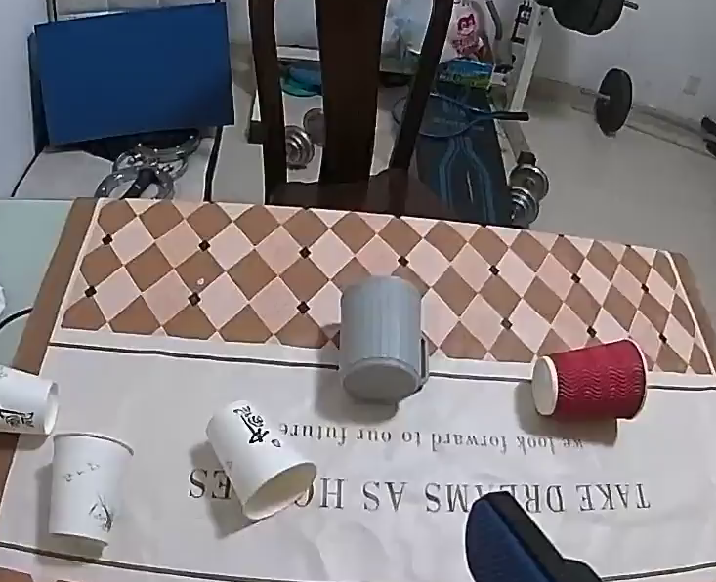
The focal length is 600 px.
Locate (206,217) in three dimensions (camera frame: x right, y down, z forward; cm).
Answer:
(-20.0, -10.0, 77.4)

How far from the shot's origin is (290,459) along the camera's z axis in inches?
19.75

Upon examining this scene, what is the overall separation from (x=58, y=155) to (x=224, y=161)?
43.8 cm

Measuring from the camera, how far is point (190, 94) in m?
1.367

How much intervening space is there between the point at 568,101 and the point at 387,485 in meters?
2.688

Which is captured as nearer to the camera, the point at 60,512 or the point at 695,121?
the point at 60,512

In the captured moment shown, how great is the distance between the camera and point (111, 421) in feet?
1.833

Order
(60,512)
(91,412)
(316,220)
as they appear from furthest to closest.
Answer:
(316,220), (91,412), (60,512)

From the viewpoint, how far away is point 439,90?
2213mm

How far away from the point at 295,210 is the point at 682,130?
2867mm

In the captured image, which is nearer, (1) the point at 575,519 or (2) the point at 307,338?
(1) the point at 575,519

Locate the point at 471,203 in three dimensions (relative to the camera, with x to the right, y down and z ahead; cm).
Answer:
(37.8, -28.3, 192.4)

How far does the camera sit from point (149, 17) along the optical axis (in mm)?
1252

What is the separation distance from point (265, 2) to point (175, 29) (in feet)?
1.126

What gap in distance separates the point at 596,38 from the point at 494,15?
22.21 inches

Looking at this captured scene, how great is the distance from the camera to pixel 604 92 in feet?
8.652

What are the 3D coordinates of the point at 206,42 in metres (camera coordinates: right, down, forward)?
(-0.339, -0.605, 1.319)

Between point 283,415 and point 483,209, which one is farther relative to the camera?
point 483,209

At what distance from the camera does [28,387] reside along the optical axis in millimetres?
506

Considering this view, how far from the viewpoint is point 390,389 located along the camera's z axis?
0.609 meters

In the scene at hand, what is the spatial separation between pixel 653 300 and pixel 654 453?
26.1cm

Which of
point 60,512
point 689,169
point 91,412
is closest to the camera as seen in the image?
point 60,512

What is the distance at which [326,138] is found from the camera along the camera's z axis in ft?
4.321
